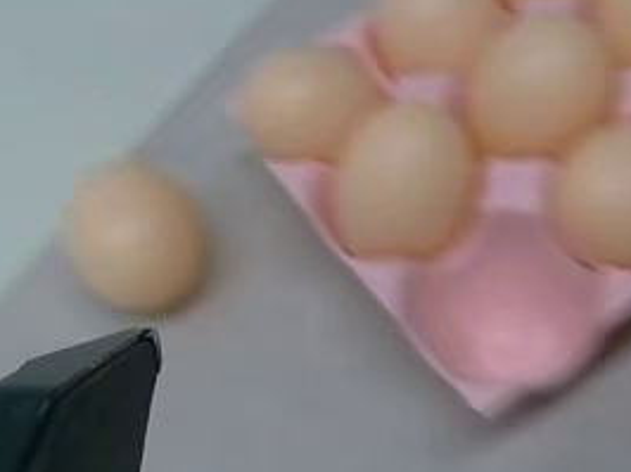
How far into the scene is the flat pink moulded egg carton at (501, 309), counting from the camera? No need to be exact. 9 in
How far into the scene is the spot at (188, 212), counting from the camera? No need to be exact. 11 in
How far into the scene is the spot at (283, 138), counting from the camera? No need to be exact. 10 in
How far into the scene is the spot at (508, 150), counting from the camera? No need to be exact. 10 in
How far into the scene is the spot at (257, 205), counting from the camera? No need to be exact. 12 in
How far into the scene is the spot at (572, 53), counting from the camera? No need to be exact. 10 in
